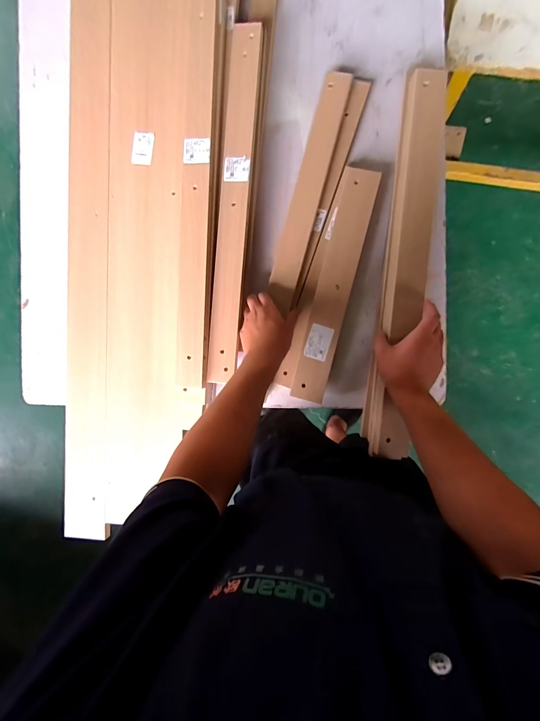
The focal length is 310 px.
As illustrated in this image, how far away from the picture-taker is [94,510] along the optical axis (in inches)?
24.62

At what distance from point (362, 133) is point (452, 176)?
24.37 inches

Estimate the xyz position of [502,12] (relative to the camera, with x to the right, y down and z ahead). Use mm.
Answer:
(430, -641, 579)

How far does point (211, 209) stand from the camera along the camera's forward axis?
536mm

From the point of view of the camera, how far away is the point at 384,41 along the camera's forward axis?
1.849ft

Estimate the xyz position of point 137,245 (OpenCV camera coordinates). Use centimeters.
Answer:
(-25.8, -22.3, 61.1)

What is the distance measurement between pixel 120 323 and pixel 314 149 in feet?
1.571

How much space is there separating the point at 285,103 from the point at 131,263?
1.374 feet

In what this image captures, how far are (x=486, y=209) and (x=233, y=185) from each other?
3.480ft

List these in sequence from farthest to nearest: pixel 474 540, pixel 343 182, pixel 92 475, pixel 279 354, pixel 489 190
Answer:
pixel 489 190
pixel 92 475
pixel 343 182
pixel 279 354
pixel 474 540

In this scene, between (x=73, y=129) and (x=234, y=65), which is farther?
(x=73, y=129)

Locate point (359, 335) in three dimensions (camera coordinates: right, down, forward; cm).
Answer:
(16.6, -4.7, 58.1)

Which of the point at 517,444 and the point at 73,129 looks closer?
the point at 73,129

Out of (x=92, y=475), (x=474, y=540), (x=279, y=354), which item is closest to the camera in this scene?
(x=474, y=540)

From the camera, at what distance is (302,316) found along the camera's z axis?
0.564 meters

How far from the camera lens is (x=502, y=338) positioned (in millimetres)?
1140

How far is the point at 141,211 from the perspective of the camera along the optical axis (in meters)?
0.610

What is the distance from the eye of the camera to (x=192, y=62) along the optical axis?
0.536 metres

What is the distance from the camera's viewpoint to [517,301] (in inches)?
44.46

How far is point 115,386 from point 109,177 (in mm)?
410

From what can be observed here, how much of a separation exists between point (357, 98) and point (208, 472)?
65.8 cm

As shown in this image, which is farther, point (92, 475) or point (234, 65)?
point (92, 475)

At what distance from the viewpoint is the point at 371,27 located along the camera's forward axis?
56.7cm
